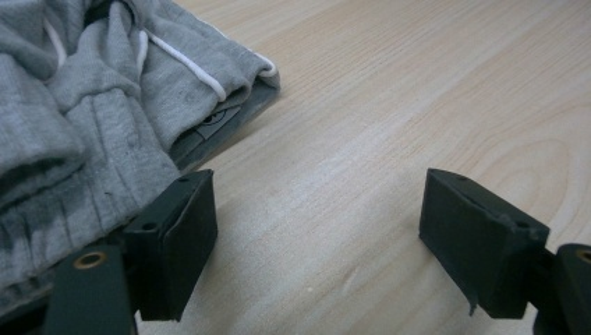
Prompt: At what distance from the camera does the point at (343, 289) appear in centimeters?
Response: That's 9.6 centimeters.

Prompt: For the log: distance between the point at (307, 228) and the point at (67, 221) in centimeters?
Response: Best guess: 7.2 centimeters.

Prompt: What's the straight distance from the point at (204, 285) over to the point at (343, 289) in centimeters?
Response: 4.4 centimeters

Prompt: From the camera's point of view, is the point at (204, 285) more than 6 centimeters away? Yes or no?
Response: yes

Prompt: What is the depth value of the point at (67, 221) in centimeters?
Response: Its depth is about 8.4 centimeters.

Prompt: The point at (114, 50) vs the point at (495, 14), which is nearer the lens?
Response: The closer one is the point at (114, 50).

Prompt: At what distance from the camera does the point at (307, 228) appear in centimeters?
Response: 10.6 centimeters, roughly.

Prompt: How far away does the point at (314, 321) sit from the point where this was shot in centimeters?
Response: 9.1 centimeters, roughly.

